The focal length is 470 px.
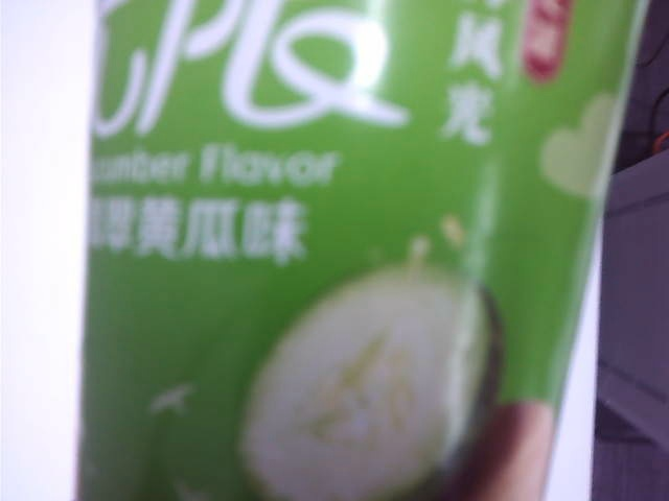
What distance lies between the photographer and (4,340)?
32.6 centimetres

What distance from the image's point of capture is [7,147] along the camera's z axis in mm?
325

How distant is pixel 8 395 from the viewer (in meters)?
0.33

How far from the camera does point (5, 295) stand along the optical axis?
0.33 metres
